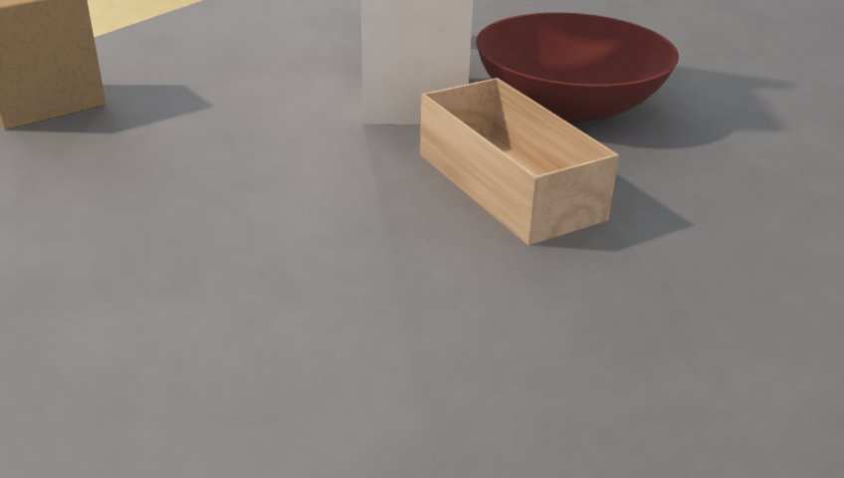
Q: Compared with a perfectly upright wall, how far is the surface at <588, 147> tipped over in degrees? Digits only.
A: 0
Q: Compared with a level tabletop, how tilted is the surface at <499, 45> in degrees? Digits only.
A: 61
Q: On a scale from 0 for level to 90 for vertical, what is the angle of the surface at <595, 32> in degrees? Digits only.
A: 63
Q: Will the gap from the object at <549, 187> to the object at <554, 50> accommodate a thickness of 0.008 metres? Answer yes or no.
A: Yes
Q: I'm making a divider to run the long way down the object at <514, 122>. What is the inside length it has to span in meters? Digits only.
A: 0.126
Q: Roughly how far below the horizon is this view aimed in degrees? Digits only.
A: 33
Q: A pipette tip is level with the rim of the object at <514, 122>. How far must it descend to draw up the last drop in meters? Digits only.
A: 0.044
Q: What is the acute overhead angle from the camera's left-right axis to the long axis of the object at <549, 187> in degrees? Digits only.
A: 60
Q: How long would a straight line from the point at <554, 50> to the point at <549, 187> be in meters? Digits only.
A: 0.261
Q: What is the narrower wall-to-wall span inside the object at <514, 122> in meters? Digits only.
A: 0.057
